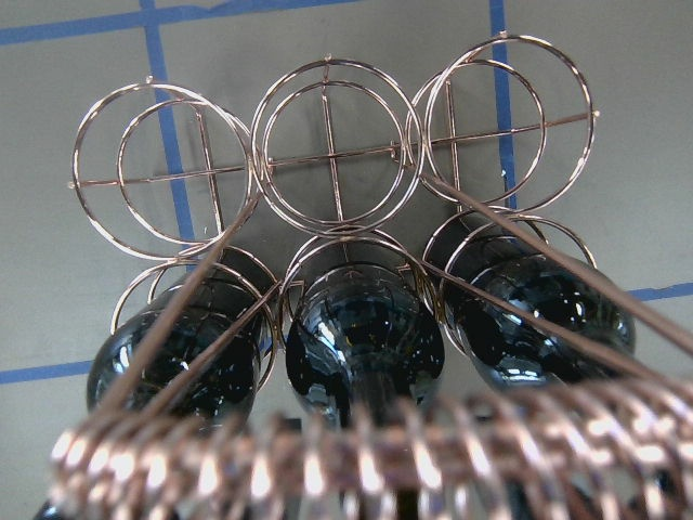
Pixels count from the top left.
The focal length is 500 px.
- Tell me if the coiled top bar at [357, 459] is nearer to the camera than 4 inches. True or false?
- False
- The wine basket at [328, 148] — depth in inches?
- 14.0 inches
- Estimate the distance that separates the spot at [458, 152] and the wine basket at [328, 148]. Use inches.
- 3.7 inches
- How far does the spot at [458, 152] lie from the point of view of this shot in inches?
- 14.2 inches
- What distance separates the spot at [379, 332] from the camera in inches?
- 7.2 inches
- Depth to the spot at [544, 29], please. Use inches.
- 13.7 inches
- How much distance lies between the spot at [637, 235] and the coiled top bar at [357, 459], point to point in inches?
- 13.5 inches
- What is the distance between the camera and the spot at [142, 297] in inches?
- 14.6 inches
